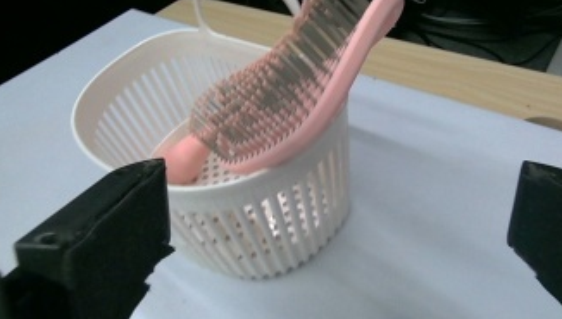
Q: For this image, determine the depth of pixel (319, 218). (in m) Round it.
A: 0.21 meters.
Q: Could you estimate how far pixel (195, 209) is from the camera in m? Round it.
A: 0.17 meters.
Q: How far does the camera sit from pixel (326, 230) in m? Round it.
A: 0.23 meters.
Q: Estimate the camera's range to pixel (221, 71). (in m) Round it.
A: 0.26 meters.
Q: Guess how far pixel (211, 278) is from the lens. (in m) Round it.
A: 0.24 meters.
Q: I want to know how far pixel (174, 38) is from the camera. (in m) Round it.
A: 0.26 meters.
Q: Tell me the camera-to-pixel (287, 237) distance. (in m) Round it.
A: 0.20 meters.
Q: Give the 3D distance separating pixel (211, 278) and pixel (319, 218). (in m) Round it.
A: 0.08 meters.
